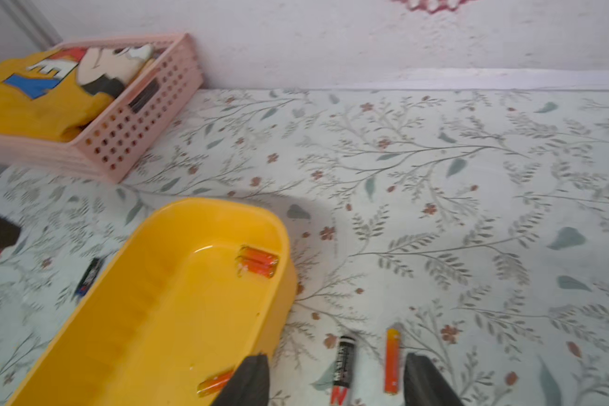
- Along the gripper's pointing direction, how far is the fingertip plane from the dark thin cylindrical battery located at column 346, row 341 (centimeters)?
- 11 centimeters
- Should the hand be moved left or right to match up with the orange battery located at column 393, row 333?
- Right
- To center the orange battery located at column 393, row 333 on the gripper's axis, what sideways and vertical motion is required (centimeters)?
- Right: 5 centimeters; down: 12 centimeters
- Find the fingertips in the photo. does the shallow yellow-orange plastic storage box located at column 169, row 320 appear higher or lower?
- Higher
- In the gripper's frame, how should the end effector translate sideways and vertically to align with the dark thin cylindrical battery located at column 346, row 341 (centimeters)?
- Right: 1 centimeter; down: 12 centimeters
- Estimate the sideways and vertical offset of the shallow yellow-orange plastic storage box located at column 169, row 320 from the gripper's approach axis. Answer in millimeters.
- Left: 164 millimeters; down: 149 millimeters
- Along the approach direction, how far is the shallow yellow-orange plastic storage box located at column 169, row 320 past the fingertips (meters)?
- 0.16 meters
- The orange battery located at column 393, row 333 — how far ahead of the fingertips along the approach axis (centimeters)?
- 12 centimeters
